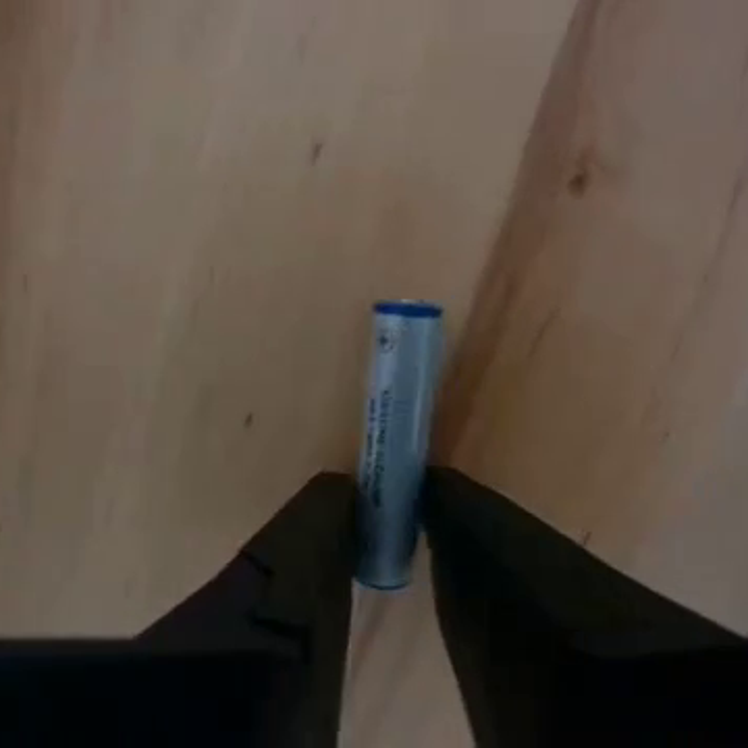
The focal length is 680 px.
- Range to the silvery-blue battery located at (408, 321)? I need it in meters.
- roughly 0.092 meters
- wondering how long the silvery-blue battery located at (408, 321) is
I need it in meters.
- roughly 0.042 meters
